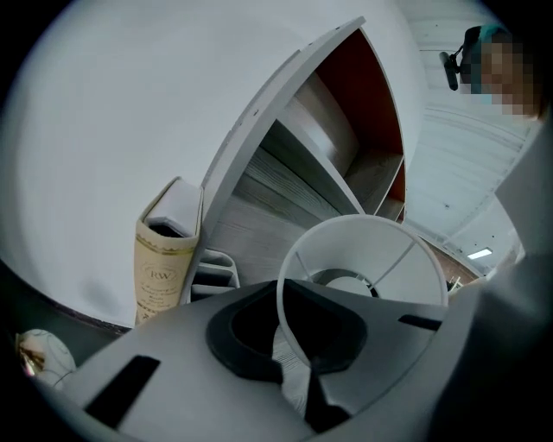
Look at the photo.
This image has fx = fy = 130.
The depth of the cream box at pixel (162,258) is 7 centimeters.
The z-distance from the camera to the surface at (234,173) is 10 centimeters.
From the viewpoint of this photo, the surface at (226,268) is 24 centimeters away.
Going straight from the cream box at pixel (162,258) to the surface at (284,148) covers 17 centimeters.
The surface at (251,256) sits 32 centimeters from the camera.
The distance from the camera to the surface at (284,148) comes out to 15 centimeters.
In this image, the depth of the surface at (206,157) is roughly 18 centimeters.
